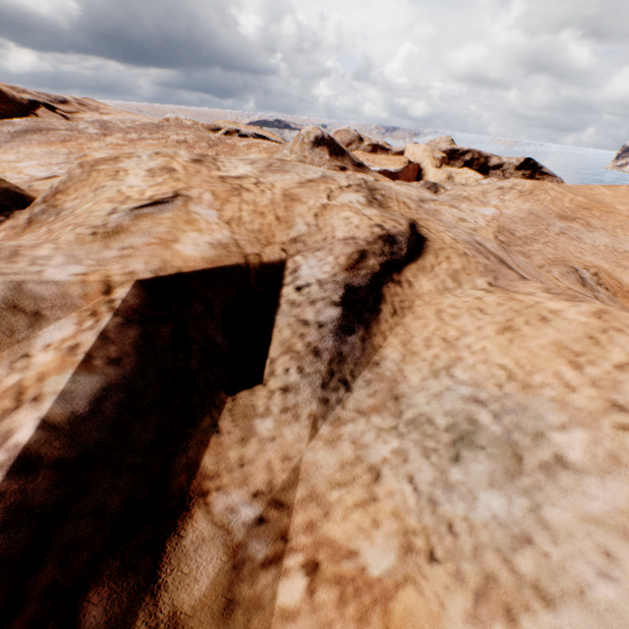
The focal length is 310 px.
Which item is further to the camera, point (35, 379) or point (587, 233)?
point (587, 233)

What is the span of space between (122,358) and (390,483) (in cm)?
309

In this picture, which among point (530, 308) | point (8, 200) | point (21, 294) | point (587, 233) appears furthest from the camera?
point (587, 233)

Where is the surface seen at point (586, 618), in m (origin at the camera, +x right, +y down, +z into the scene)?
(2.03, 2.28, 2.35)

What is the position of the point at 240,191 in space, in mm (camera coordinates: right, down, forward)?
(-1385, -2303, 5871)

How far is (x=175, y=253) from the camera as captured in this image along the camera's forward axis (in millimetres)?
4176

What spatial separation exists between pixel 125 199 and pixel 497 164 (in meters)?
62.9

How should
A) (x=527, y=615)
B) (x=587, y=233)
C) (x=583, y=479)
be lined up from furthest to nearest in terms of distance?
(x=587, y=233) > (x=583, y=479) > (x=527, y=615)

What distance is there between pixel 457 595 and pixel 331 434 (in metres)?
1.77

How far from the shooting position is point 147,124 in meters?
22.4

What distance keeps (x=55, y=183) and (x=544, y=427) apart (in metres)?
8.81

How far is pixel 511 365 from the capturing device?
3855mm

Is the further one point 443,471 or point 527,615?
point 443,471

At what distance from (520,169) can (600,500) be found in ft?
211

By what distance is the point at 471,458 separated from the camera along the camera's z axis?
3.38 metres

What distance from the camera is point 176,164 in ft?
21.0

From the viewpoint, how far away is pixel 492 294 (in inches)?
193

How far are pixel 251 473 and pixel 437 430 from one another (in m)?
2.17

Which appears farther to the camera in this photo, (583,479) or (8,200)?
(8,200)

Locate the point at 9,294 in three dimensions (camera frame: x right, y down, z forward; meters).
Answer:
(-3.04, -0.20, 3.13)

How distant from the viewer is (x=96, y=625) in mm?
2045

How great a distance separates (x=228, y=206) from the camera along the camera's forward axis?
5.53 metres

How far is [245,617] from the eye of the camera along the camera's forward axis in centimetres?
249
